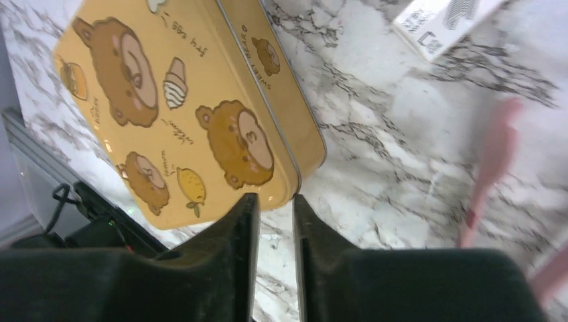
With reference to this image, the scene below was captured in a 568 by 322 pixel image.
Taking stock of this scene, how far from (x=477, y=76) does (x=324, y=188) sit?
0.131 meters

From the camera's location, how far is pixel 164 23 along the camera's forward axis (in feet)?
0.574

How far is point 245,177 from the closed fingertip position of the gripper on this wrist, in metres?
0.052

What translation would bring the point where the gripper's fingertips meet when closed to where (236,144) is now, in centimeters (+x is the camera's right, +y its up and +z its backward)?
(-2.7, 3.1, -3.8)

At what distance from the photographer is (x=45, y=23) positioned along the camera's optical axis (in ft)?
1.090

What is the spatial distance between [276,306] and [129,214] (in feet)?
0.845

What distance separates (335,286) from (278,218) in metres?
0.238

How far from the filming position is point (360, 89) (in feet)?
0.637

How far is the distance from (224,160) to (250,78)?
0.059m

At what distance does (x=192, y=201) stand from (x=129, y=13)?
0.459 feet

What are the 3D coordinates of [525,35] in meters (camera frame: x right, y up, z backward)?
(0.120, 0.064, -0.144)

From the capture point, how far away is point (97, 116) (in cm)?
25.5

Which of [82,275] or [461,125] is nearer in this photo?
[82,275]

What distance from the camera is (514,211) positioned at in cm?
18.0

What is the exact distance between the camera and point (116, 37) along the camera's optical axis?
201 millimetres

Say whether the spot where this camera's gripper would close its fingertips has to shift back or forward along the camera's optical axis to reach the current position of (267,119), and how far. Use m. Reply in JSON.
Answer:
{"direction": "forward", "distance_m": 0.023}

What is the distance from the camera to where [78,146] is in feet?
1.380

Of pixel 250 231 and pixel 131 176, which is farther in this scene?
pixel 131 176

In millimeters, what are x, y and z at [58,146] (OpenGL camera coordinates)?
(-358, 25, -453)

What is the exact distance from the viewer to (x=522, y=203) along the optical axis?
17.6 cm

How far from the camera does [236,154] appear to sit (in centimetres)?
19.2

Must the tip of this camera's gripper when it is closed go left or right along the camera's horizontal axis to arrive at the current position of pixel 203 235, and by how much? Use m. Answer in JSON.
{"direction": "left", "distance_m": 0.021}

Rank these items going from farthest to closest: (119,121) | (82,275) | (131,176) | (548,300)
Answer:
(131,176), (119,121), (548,300), (82,275)

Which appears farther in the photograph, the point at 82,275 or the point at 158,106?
the point at 158,106

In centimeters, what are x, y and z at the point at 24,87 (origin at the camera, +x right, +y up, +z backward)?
(-38.5, 11.1, -42.3)

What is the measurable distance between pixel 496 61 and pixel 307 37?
0.364 ft

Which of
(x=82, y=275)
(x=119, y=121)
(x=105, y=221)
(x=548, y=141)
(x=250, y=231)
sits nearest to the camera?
(x=82, y=275)
